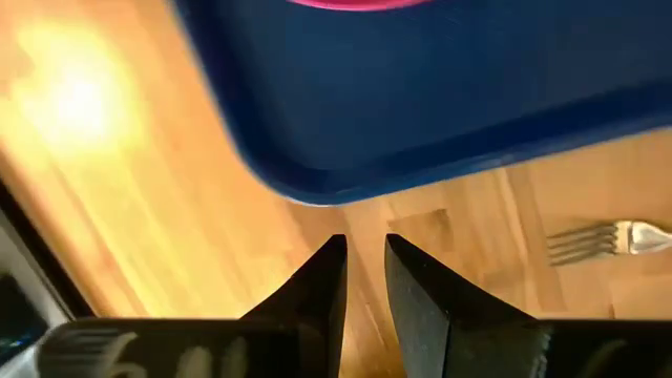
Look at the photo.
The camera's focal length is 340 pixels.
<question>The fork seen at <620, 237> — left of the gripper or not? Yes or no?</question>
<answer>no</answer>
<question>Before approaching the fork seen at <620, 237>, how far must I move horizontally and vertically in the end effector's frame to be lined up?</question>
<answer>171 millimeters to the right and 47 millimeters down</answer>
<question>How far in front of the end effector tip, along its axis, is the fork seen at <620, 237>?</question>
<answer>~98 millimeters</answer>
